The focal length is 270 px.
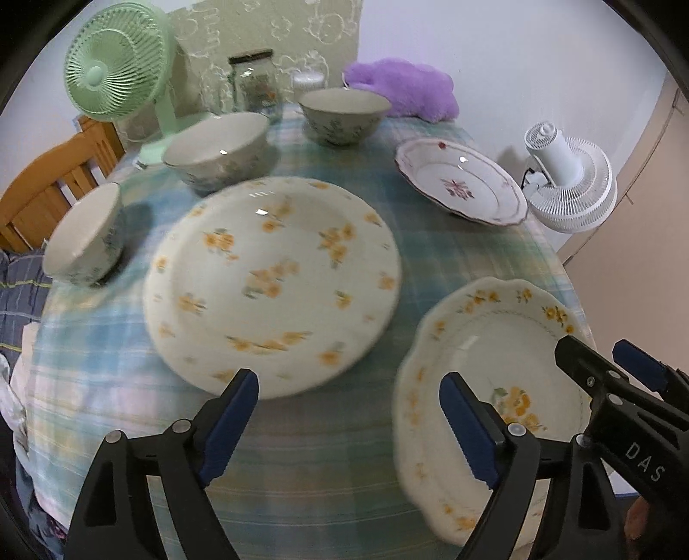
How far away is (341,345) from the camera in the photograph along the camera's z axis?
0.160 m

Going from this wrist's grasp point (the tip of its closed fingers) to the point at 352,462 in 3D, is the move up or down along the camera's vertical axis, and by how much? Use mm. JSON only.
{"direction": "down", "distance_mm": 74}

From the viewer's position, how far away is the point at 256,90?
0.294m

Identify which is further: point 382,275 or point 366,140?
point 366,140

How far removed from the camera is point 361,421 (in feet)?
0.553

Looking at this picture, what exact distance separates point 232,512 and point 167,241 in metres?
0.225

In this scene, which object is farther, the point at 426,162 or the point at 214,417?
the point at 426,162

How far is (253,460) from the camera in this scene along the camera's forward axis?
0.149 metres

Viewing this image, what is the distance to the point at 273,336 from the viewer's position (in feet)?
0.605

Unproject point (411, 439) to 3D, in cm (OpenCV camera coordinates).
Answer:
(3.5, 7.6, 12.8)

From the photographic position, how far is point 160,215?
0.253m

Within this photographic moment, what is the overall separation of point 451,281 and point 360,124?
0.218 metres

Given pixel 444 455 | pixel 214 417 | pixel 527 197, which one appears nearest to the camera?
pixel 214 417

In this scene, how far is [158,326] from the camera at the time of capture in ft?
0.511

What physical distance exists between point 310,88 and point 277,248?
0.341m

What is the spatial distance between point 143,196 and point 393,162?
0.357 metres

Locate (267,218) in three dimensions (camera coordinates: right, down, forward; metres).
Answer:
(-0.075, -0.077, 0.235)

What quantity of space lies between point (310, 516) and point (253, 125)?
38.3 centimetres

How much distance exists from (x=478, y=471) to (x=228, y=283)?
21.2 centimetres

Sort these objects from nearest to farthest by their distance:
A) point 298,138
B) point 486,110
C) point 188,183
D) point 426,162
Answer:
point 188,183
point 426,162
point 298,138
point 486,110

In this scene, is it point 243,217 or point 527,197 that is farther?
point 527,197

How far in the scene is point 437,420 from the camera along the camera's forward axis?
0.560 ft

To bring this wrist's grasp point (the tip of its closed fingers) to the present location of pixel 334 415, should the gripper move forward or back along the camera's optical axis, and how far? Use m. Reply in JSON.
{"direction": "forward", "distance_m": 0.039}

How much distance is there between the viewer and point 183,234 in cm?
19.9

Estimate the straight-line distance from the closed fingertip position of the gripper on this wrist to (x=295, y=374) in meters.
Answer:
0.037

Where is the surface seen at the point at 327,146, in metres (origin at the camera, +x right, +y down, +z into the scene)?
(-0.027, -0.218, 0.330)

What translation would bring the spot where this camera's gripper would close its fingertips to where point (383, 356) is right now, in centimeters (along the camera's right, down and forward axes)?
(2.7, 0.7, 6.2)
